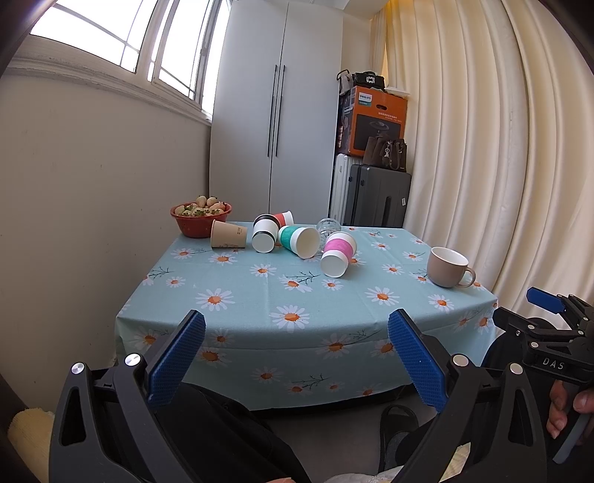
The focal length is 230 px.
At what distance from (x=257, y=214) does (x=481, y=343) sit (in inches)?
69.02

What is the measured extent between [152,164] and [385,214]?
4.569ft

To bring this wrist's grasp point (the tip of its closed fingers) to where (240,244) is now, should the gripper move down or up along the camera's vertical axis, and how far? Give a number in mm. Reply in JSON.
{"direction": "up", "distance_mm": 45}

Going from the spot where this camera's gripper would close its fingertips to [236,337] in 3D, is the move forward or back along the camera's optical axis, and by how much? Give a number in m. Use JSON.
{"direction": "forward", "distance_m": 0.175}

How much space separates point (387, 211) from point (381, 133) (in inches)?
23.14

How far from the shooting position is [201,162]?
150.7cm

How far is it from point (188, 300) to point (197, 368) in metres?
0.12

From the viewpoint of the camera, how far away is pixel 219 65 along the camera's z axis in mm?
1318

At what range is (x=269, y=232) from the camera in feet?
1.79

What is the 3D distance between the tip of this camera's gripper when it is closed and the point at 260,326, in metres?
0.21

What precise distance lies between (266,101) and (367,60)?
103.5 centimetres

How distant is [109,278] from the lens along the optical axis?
1.806 feet

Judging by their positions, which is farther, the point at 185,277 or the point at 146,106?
the point at 146,106

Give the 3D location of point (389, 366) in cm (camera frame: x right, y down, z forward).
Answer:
(18.3, 23.5, 39.2)

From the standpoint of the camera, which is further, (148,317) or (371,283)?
(371,283)

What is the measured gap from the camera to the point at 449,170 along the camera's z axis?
104.6 cm

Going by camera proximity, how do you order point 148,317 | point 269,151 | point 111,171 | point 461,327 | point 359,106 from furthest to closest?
1. point 269,151
2. point 359,106
3. point 111,171
4. point 461,327
5. point 148,317

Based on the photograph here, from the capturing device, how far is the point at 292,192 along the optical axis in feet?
6.02

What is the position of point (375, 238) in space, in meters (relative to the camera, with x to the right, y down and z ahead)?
(0.250, -0.034, 0.717)

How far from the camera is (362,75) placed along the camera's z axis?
126.4cm

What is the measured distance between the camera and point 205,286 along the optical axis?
1.282ft

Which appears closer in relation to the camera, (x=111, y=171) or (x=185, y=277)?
(x=185, y=277)

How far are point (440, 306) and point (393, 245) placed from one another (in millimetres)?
316

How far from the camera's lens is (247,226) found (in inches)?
28.35

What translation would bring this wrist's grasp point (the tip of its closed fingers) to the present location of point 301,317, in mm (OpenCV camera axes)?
(4, 70, 211)

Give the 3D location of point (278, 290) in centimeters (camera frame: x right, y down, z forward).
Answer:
(-3.6, 7.4, 40.5)

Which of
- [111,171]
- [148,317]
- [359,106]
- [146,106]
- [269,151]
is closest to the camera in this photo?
[148,317]
